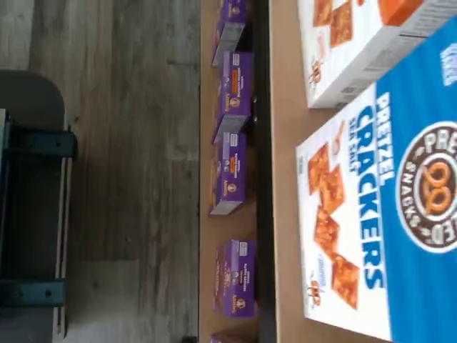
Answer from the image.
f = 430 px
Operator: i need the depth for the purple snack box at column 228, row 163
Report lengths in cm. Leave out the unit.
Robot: 83.0
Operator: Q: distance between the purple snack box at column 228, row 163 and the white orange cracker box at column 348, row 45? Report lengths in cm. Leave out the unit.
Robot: 53.9
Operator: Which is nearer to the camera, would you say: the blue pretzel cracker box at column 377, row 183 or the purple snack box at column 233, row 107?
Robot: blue pretzel cracker box
